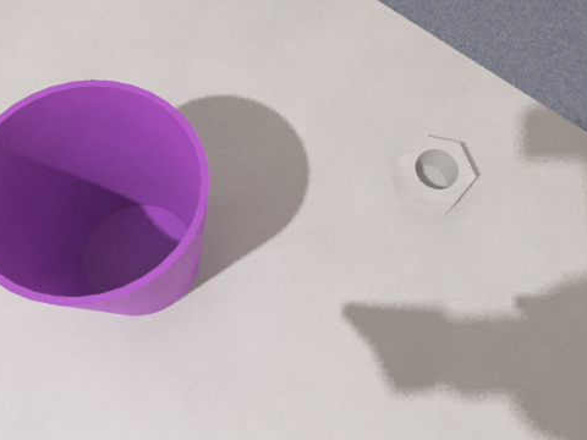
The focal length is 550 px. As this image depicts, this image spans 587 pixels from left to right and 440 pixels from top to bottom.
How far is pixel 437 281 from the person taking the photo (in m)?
0.301

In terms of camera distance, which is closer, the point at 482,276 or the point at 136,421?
the point at 136,421

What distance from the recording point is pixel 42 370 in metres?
0.274

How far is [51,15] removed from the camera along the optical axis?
345mm

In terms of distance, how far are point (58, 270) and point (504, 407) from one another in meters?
0.230

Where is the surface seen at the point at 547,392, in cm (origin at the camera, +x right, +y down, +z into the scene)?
(13.3, 9.1, 28.4)

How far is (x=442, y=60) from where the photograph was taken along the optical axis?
35.1 cm

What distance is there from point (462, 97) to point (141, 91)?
210mm

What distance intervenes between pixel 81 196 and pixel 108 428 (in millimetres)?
114

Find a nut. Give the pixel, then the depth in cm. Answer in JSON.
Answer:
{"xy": [440, 160], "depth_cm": 31.5}

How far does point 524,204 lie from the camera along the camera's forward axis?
0.320 meters

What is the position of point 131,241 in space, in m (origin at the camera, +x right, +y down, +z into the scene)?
(-0.087, 0.011, 0.295)

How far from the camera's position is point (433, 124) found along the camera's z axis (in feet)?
1.097

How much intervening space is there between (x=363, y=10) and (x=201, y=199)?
220mm

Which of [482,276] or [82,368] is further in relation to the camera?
[482,276]

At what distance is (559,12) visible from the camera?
1414 millimetres

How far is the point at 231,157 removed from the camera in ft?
1.048

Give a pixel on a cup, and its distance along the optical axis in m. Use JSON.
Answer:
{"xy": [87, 198], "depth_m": 0.276}
